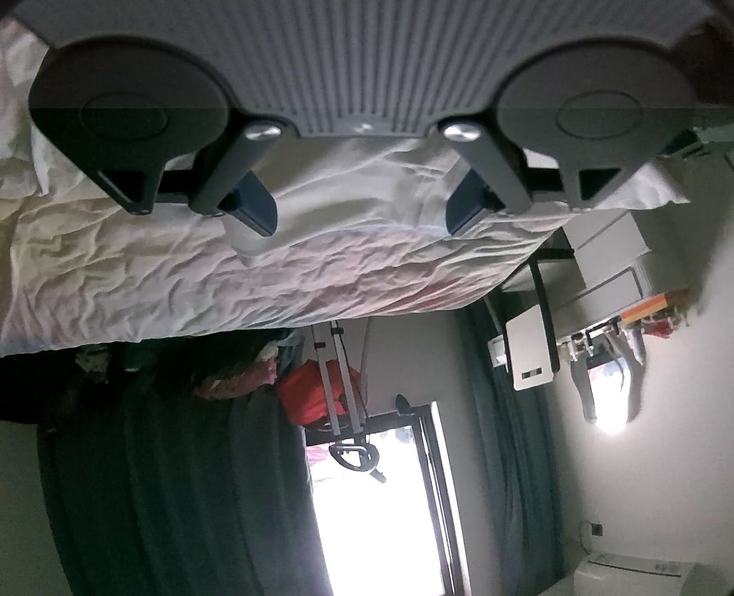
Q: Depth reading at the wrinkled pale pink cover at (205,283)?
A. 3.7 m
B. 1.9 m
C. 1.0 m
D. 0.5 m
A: D.
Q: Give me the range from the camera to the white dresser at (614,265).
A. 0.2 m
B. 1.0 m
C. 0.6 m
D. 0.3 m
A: B.
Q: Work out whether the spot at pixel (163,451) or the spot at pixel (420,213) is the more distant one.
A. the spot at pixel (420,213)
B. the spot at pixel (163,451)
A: B.
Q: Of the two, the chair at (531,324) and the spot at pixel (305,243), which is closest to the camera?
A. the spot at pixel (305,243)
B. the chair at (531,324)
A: A.
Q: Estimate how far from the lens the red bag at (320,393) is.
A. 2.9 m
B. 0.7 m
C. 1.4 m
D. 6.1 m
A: C.
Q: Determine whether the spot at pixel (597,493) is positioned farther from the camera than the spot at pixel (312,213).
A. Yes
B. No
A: A.
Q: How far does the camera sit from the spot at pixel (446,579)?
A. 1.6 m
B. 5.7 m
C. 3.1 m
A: A.
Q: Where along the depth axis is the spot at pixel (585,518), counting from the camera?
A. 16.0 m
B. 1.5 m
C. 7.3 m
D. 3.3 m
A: B.
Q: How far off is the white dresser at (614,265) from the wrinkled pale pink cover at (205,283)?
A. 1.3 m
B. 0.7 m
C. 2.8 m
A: A.
